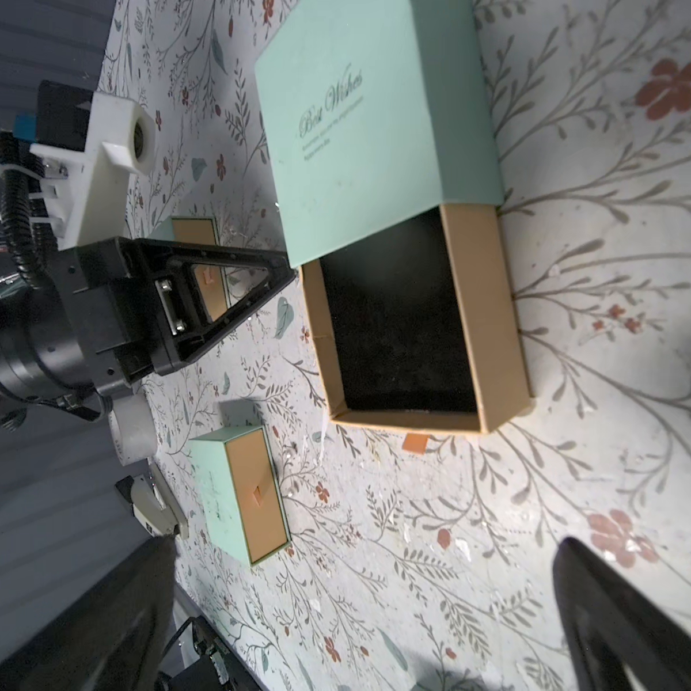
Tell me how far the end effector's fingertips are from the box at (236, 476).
8.9 inches
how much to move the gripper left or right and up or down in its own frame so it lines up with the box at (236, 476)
left: 4.0 inches, down: 5.1 inches
